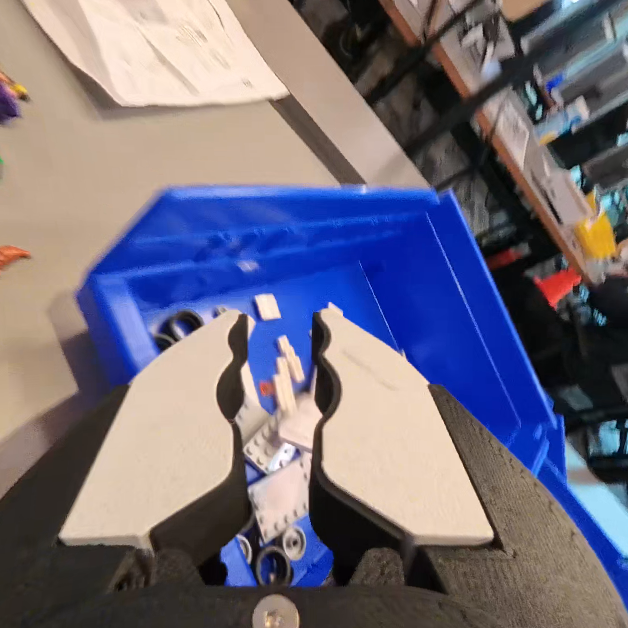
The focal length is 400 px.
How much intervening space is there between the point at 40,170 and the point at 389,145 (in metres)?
0.456

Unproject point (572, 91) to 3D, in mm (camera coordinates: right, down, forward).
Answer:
(1253, -1079, 2174)

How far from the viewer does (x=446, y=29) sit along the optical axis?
1364mm

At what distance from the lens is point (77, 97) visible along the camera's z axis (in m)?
0.249

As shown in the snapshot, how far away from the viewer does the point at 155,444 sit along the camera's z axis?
75 millimetres

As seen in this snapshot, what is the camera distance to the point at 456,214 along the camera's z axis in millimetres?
351

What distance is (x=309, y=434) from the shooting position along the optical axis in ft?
0.872

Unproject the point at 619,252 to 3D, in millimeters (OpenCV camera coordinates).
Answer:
(1590, -305, 2284)

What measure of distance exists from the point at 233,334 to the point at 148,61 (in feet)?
0.905

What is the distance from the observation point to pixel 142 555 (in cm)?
5.8

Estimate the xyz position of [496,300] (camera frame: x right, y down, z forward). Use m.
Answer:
(0.149, -0.009, 0.349)

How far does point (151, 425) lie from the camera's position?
0.080 m

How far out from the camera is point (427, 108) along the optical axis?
3380 millimetres

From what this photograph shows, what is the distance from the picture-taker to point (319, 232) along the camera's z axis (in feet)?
0.865
